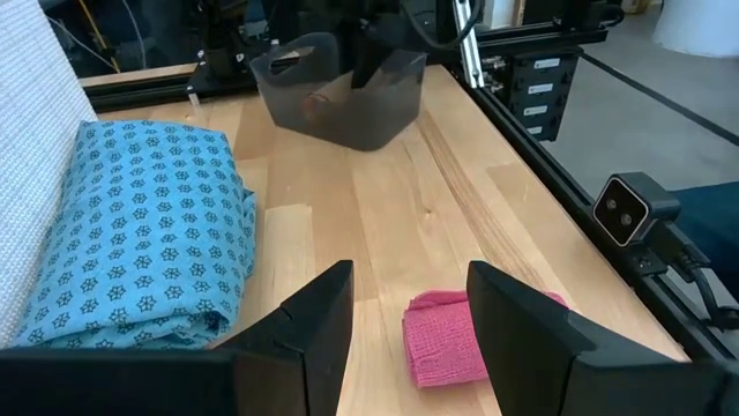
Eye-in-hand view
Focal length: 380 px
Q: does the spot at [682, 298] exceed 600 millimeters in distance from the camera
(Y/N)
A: N
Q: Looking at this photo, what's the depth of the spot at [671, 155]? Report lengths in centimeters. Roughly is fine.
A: 188 centimeters
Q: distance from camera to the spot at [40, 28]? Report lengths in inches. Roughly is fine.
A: 15 inches
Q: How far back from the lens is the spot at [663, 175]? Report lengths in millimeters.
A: 1745 millimeters
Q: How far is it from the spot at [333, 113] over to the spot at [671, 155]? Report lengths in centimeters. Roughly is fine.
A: 208 centimeters
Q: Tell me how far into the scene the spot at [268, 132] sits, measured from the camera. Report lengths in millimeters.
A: 624 millimeters
